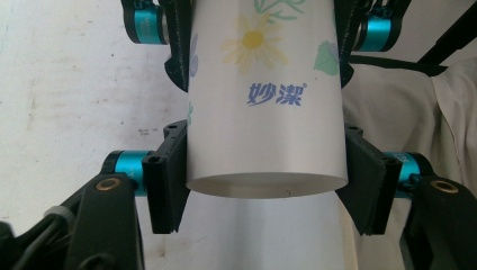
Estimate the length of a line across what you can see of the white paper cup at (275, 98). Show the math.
Actual span ≈ 4.9 cm
Endpoints: (189, 98), (341, 98)
Span in pixels = 341 - 189 = 152 px
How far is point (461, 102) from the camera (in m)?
0.370
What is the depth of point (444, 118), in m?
0.361
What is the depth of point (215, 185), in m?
0.085
